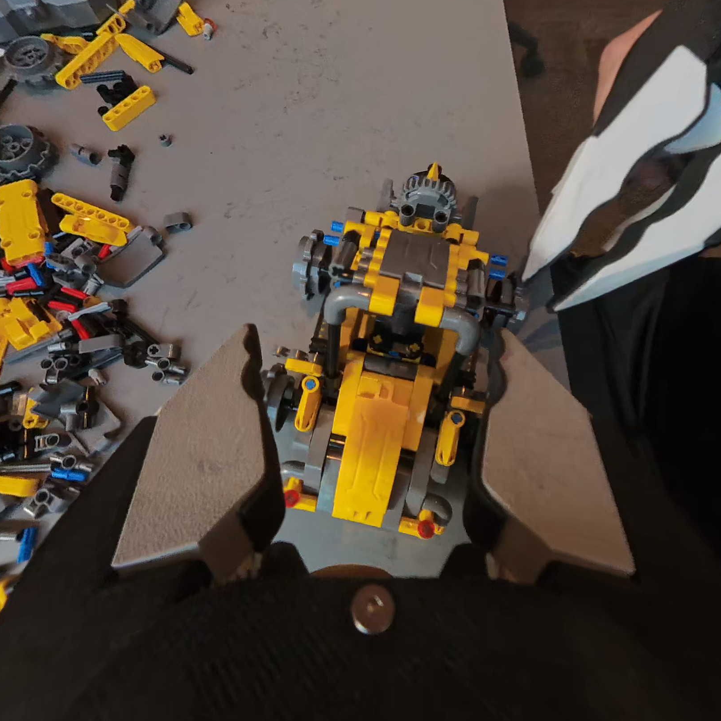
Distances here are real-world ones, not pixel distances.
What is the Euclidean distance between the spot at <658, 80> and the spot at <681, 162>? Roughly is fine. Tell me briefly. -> roughly 6 cm
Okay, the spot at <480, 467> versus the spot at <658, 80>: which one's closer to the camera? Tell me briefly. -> The spot at <480, 467> is nearer.
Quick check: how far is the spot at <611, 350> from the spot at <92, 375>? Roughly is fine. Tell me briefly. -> 39 cm
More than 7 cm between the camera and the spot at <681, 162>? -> yes
